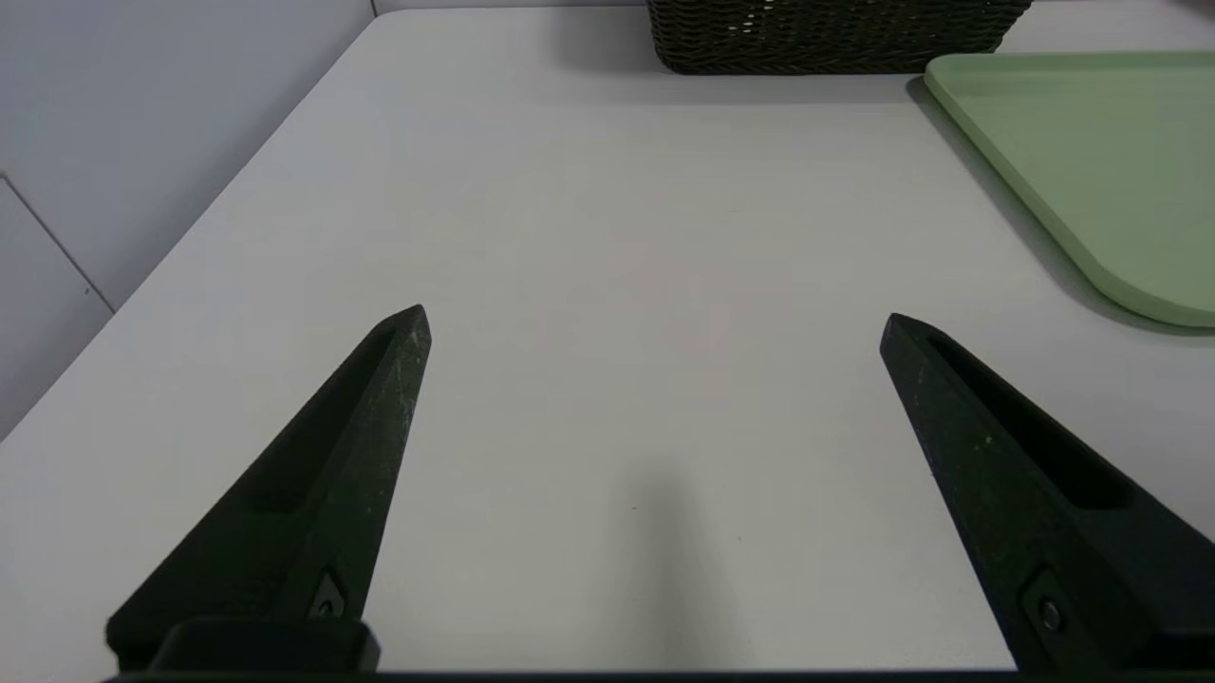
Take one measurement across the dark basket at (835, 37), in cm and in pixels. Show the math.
Real span ≈ 23.8 cm
Edge pixels: (652, 37), (1002, 37)
Apparent span = 1002 - 652 = 350 px
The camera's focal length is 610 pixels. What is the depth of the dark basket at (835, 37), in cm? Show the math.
Distance from the camera = focal length × real span / apparent span = 610 × 23.8 / 350 = 41.5 cm
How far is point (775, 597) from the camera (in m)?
0.175
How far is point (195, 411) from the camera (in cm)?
22.8
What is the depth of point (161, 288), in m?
0.281
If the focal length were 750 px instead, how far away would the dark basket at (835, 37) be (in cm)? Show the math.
Distance from the camera = focal length × real span / apparent span = 750 × 23.8 / 350 = 51.0 cm
